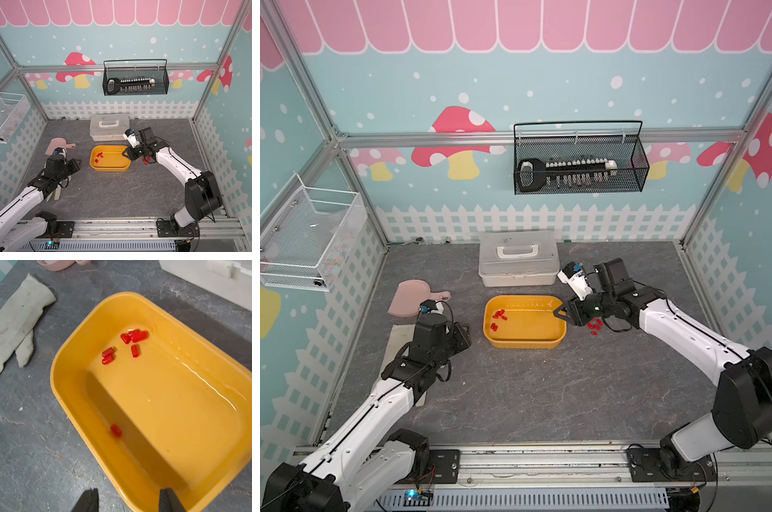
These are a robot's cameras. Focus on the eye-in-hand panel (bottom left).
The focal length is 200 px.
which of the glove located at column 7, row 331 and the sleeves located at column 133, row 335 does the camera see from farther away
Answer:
The glove.
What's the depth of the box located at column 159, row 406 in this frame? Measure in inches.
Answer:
Roughly 10.7 in.
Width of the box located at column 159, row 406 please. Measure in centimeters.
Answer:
Roughly 16.4 cm.
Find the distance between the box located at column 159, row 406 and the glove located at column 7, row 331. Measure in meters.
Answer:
Roughly 0.381 m.
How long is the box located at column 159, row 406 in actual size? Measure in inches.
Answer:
Roughly 9.8 in.
